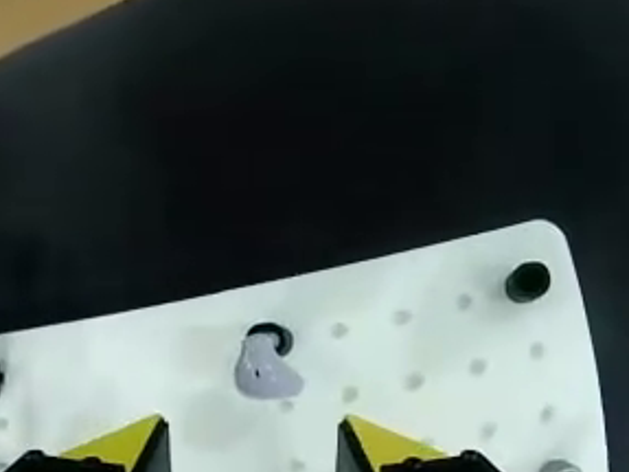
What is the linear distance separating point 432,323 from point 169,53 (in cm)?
16.3

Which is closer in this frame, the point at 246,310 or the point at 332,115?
the point at 246,310

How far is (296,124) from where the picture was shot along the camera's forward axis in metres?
0.173

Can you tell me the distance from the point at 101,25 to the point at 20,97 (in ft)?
0.201

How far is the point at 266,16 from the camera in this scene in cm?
19.3

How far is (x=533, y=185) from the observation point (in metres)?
0.150

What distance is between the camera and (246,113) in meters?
0.178

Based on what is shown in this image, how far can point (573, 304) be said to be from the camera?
131 mm

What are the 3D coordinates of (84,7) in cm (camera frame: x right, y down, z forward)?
(-79.1, -82.3, 135.6)

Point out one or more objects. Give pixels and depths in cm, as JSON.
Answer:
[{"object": "white board", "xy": [478, 380], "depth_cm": 13.0}]

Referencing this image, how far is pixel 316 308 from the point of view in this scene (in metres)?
0.145

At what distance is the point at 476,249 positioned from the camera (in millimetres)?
142

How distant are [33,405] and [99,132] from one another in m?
0.123

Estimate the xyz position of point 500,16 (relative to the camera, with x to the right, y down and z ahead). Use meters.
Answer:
(0.081, -0.094, 0.172)

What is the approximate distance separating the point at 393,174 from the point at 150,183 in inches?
3.73

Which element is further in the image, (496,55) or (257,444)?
(496,55)

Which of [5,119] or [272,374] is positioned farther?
[5,119]

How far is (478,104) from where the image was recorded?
0.162m
